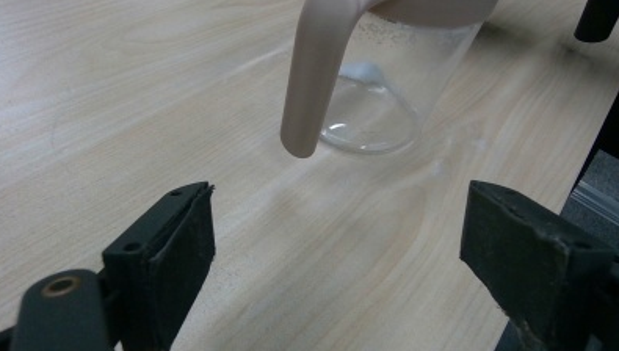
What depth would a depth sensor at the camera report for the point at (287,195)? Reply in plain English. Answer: Roughly 162 millimetres from the viewpoint.
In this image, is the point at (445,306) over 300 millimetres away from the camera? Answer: no
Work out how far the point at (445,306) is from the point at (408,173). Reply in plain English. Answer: Estimated: 69 millimetres.
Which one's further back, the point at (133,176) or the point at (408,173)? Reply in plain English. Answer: Farther: the point at (408,173)
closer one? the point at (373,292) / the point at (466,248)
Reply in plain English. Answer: The point at (466,248) is closer to the camera.
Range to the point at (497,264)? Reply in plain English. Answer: The camera is 81 millimetres from the point at (497,264).
